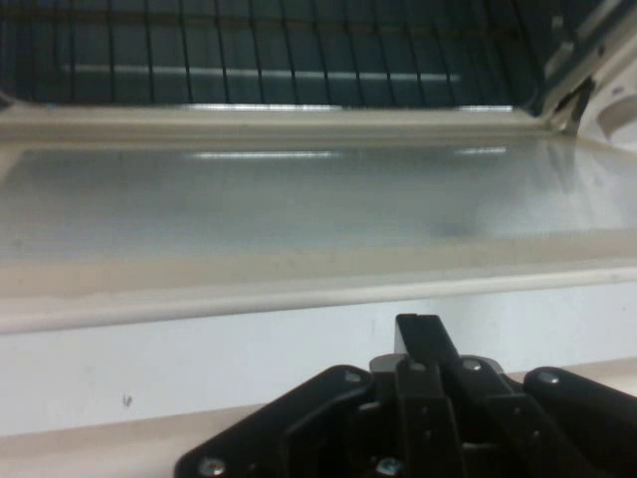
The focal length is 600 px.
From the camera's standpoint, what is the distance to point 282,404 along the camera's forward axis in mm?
123

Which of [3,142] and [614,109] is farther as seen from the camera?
[614,109]

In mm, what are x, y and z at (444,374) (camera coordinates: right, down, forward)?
(29, 32, 139)

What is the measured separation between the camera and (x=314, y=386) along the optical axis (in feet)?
0.43

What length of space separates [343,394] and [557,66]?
0.37m

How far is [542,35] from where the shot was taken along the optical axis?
43.7 centimetres

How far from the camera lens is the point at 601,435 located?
12.5cm

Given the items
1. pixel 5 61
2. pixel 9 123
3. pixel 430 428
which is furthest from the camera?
pixel 5 61

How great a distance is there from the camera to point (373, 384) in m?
0.13

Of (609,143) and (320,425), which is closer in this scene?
(320,425)

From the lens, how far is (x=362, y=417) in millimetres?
128

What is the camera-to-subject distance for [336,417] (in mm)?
126

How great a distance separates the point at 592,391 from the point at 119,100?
1.229 ft

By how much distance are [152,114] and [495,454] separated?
12.48 inches

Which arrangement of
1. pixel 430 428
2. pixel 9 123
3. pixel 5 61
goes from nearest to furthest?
pixel 430 428 < pixel 9 123 < pixel 5 61

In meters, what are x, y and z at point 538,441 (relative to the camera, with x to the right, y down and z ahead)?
(0.038, 0.035, 0.105)

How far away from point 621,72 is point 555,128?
0.230 ft

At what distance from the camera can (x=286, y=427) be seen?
115 mm

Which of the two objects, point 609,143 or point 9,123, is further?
point 609,143

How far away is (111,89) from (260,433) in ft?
1.20

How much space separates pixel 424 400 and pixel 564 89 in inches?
14.27

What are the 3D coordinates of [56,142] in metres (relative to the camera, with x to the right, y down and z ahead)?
(-0.168, -0.061, 0.388)

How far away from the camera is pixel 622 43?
374 mm
